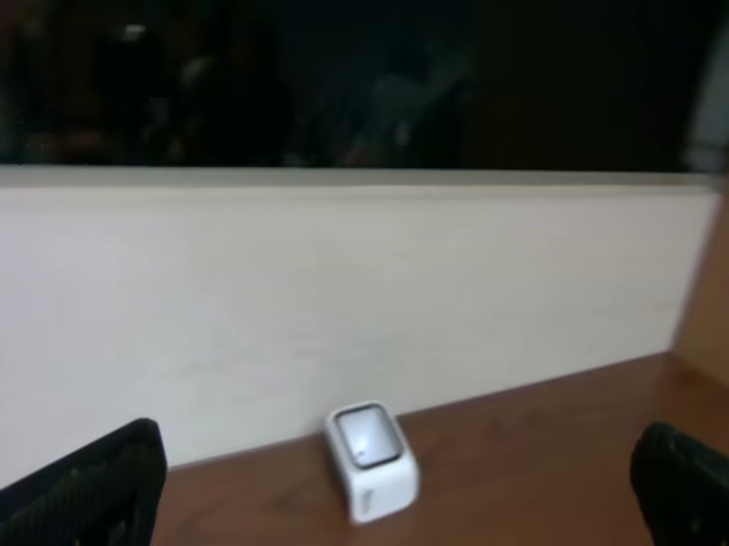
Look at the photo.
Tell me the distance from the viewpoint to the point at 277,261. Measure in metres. Estimated at 0.595 metres.
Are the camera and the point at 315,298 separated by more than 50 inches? nope
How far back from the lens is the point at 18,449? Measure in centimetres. Maybe 56.4 centimetres.
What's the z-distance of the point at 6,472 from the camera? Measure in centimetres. Roughly 57.0 centimetres from the viewpoint.
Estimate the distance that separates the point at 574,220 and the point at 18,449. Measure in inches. Best guess: 31.2 inches.
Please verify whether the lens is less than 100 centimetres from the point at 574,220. yep
